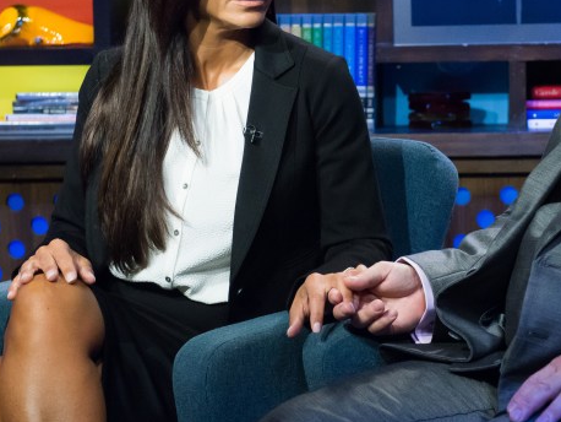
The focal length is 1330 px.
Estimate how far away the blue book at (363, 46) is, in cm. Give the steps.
Opposite edges: (364, 13), (360, 87)
Physical size ≈ 20.5 cm
Size in the image = √((364 - 360)² + (87 - 13)²) = 74 px
Distance from the camera = focal length × physical size / size in the image = 1330 × 20.5 / 74 = 368.4 cm
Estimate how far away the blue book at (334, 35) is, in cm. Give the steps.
Opposite edges: (335, 13), (335, 55)
Physical size ≈ 11.5 cm
Size in the image = 55 - 13 = 42 px
Distance from the camera = focal length × physical size / size in the image = 1330 × 11.5 / 42 = 364.2 cm
